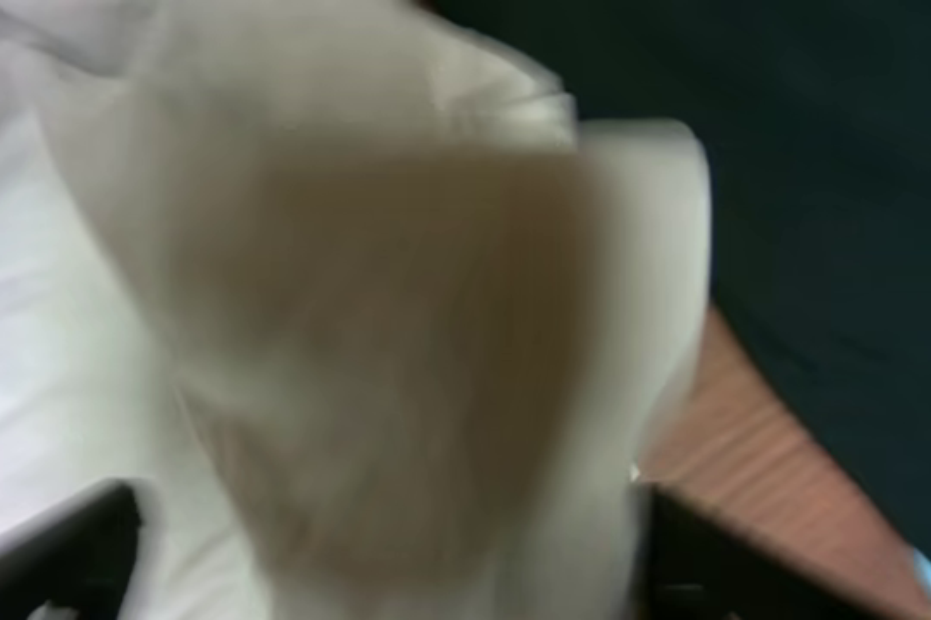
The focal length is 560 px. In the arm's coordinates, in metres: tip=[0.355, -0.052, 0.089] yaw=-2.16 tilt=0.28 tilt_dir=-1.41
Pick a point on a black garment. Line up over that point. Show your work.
Black garment: at (797, 80)
Spot straight below the gripper: (327, 345)
Gap right in the image ≈ 0.159 m
Gap up in the image ≈ 0.088 m
Image right, in the arm's axes = (cos(yaw), sin(yaw)) = (cos(-2.16), sin(-2.16)) = (-0.556, -0.831)
Image up, in the arm's axes = (-sin(yaw), cos(yaw)) = (0.831, -0.556)
Move = gap right · image right + gap up · image up = 0.159 · (-0.556, -0.831) + 0.088 · (0.831, -0.556) = (-0.015, -0.181) m
New position = tip + move = (0.355, -0.052) + (-0.015, -0.181) = (0.340, -0.233) m
Distance to move = √((-0.015)² + (-0.181)²) = 0.182 m
Lined up already (within 0.02 m)? 0.182 ≥ 0.02, so no
